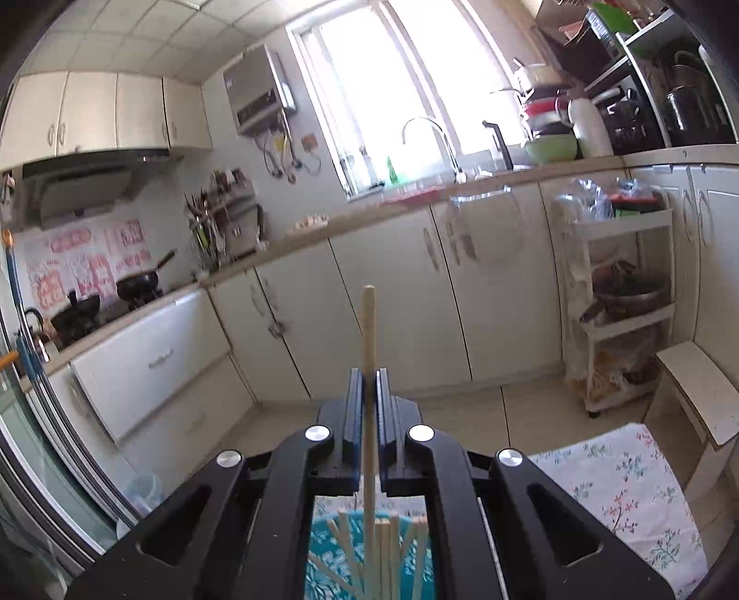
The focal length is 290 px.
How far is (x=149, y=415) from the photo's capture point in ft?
2.671

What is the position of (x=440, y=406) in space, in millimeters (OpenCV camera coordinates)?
(281, 389, 1062)

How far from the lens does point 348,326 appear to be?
1115mm

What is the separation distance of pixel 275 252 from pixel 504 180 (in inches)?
35.00

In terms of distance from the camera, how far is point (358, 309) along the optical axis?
107.5cm

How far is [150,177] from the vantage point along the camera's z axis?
3.831ft

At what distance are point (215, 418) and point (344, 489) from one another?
1.397 m

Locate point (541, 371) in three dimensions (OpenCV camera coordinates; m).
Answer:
(0.678, 0.246, 0.961)

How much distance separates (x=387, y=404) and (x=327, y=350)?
1.117m

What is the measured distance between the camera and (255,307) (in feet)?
3.949

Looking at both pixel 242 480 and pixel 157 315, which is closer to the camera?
pixel 242 480

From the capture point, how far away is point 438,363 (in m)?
1.071

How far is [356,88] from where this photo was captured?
1256 millimetres

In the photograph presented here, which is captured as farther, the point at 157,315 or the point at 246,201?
the point at 246,201

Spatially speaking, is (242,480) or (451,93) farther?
(451,93)

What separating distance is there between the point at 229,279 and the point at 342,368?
25.92 inches

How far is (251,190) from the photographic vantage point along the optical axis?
1550 mm

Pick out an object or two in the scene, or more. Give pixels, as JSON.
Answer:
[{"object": "basket", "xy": [324, 554]}, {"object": "white shelf trolley", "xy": [619, 300]}, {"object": "single wooden chopstick", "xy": [368, 332]}]
